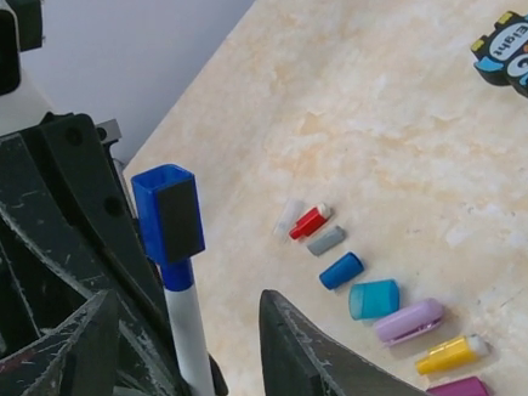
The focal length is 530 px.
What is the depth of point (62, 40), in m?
0.777
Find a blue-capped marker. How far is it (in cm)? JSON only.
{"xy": [166, 184], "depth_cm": 12.7}
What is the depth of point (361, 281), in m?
0.391
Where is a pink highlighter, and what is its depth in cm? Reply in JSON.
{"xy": [416, 320], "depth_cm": 32.1}
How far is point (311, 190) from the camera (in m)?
0.481
